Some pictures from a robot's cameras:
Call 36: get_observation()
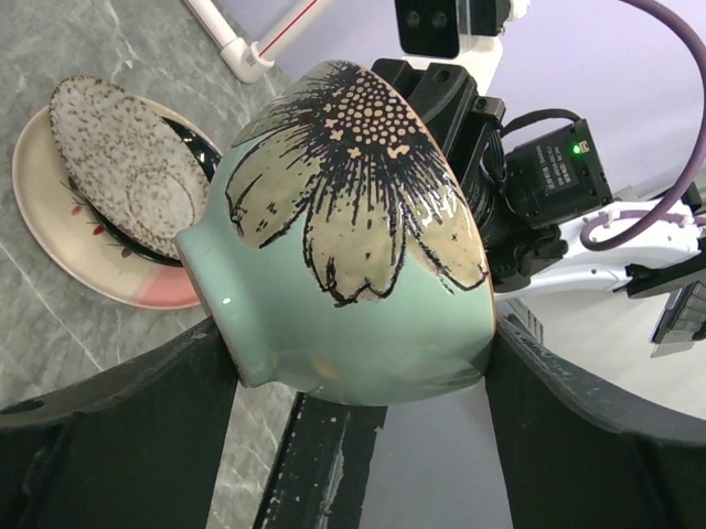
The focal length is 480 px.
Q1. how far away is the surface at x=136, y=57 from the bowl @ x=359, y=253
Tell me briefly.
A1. ~49.2 cm

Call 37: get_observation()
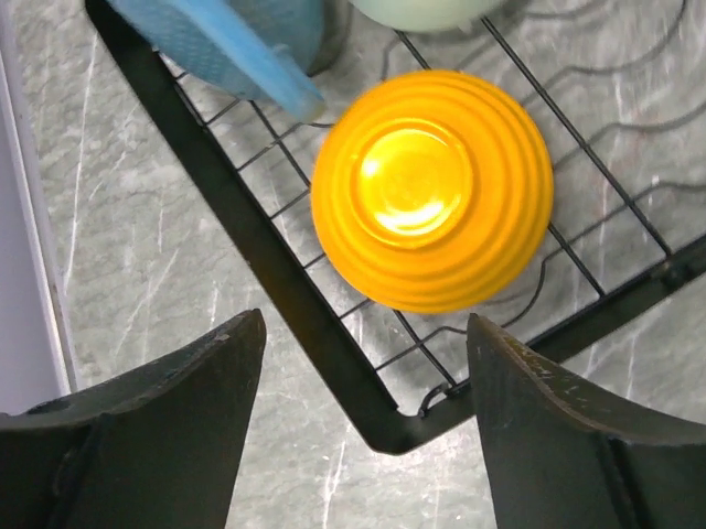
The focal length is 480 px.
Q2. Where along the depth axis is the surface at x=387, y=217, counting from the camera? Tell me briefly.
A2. The depth is 20.6 cm.

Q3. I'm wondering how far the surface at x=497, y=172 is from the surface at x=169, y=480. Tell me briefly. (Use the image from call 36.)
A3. Estimated: 24.6 cm.

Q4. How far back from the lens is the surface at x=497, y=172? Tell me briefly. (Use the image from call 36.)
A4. Depth: 28.4 cm.

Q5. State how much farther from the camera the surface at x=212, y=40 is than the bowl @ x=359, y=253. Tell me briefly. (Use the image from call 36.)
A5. 47.2 cm, approximately.

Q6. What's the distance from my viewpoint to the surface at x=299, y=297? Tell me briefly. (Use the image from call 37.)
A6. Its depth is about 25.5 cm.

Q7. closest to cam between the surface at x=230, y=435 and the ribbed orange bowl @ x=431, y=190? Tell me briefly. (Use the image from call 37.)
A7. The surface at x=230, y=435, by the look of it.

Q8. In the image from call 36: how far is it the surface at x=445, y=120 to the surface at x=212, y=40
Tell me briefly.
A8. Estimated: 46.2 cm.

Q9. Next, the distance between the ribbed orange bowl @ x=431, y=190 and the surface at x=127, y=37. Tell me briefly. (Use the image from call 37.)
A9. Looks like 20.3 cm.

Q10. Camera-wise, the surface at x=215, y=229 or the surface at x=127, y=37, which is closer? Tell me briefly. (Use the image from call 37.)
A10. The nearer one is the surface at x=127, y=37.

